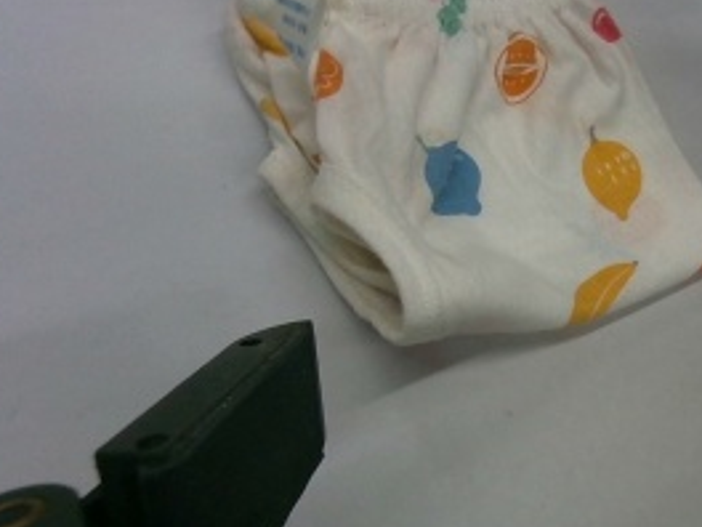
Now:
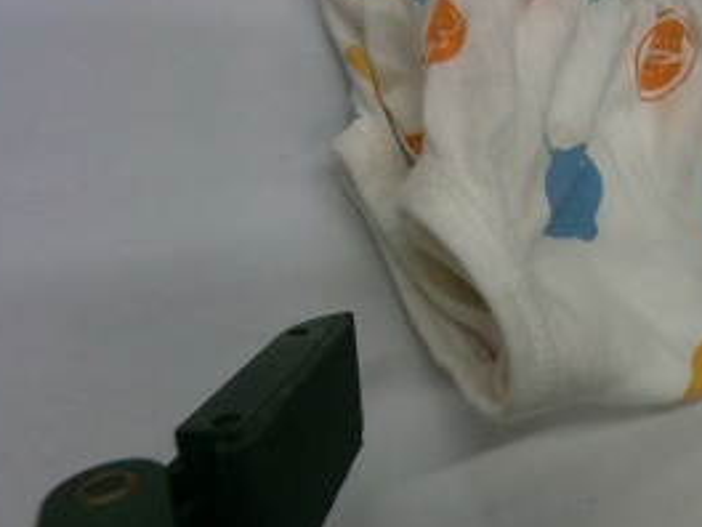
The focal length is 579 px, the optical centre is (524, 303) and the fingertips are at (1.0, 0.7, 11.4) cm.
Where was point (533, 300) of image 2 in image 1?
[424, 260]
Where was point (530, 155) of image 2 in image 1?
[405, 152]
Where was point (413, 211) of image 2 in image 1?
[318, 203]
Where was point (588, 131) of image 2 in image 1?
[458, 131]
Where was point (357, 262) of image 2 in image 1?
[291, 256]
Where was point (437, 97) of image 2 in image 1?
[326, 122]
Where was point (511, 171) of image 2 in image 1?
[390, 165]
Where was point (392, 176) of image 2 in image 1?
[305, 186]
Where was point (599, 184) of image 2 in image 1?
[477, 171]
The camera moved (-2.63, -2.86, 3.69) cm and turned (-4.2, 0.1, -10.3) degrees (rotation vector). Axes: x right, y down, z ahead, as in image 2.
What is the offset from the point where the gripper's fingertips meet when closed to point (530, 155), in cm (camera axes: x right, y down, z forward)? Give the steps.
Same point in image 1: (405, 152)
Lens distortion: small
Without the rotation = (405, 152) rotated by (4.2, -0.1, 10.3) degrees = (435, 86)
Parallax in x = 435 - 530 = -95 px
Pixels from centre = 435 - 524 = -89 px
Depth = (focal length * move right - pixels from centre * move ahead) / parallax = (579 * (-2.63) - (-89) * 3.69) / (-95) = (-1522.77 - (-328.41)) / (-95) = -1194.36 / (-95) = 12.6 cm
Right of the camera = (x - centre x) * depth / focal length = (530 - 524) * 12.6 / 579 = 0.1 cm
Down from the camera = (y - centre y) * depth / focal length = (155 - 303) * 12.6 / 579 = -3.2 cm
From the fingertips = (right, down, depth) - fingertips = (0.1, -3.2, 12.6) - (1.0, 0.7, 11.4) = (-0.9, -3.9, 1.2) cm
Between the fingers? no
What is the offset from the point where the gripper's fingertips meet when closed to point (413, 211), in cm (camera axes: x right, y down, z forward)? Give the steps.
Same point in image 1: (318, 203)
Lens distortion: small
Without the rotation = (318, 203) rotated by (4.2, -0.1, 10.3) degrees = (339, 123)
Parallax in y = 123 - 211 = -88 px
Pixels from centre = 123 - 303 = -180 px
Depth = (focal length * move down - pixels from centre * move ahead) / parallax = (579 * (-2.86) - (-180) * 3.69) / (-88) = (-1655.94 - (-664.2)) / (-88) = -991.74 / (-88) = 11.3 cm
Right of the camera = (x - centre x) * depth / focal length = (413 - 524) * 11.3 / 579 = -2.2 cm
Down from the camera = (y - centre y) * depth / focal length = (211 - 303) * 11.3 / 579 = -1.8 cm
From the fingertips = (right, down, depth) - fingertips = (-2.2, -1.8, 11.3) - (1.0, 0.7, 11.4) = (-3.2, -2.5, -0.1) cm
Between the fingers? no
